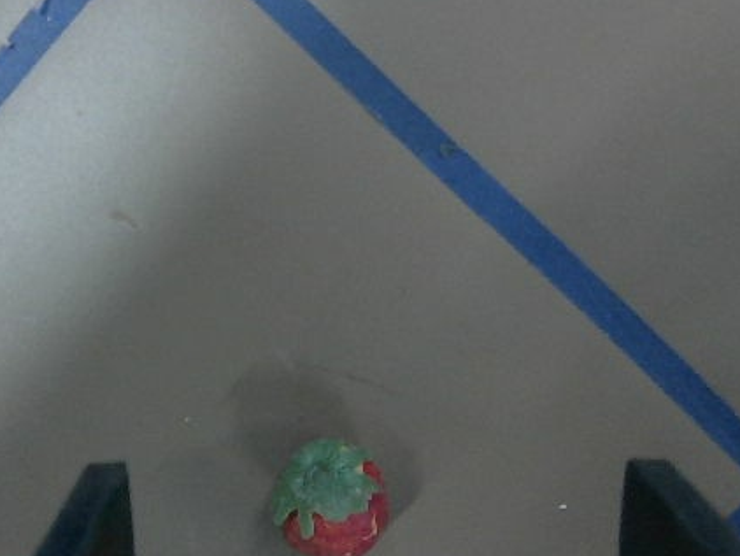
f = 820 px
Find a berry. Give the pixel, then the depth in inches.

(330, 502), 9 inches

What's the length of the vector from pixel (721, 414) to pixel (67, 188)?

8 inches

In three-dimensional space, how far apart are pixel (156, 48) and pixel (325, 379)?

4 inches

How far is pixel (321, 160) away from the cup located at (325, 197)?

The camera can't see the cup from here.

